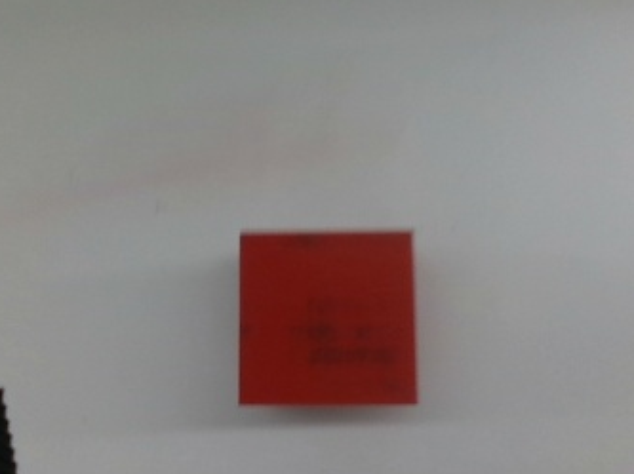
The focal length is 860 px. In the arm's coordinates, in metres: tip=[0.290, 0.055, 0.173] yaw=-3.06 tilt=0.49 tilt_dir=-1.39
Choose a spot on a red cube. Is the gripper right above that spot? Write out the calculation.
Red cube: pixel (328, 318)
Where the gripper would land: (386, 378)
Error right in the image ≈ -0.018 m
Error up in the image ≈ 0.017 m
Image right, in the arm's axes = (cos(yaw), sin(yaw)) = (cos(-3.06), sin(-3.06)) = (-0.997, -0.082)
Image up, in the arm's axes = (-sin(yaw), cos(yaw)) = (0.082, -0.997)
Move = error right × image right + error up × image up = -0.018 × (-0.997, -0.082) + 0.017 × (0.082, -0.997) = (0.019, -0.015) m
Target = tip + move = (0.290, 0.055) + (0.019, -0.015) = (0.309, 0.040) m
Distance to move = √(0.019² + (-0.015)²) = 0.024 m
Lined up (within 0.02 m)? 0.024 ≥ 0.02, so no
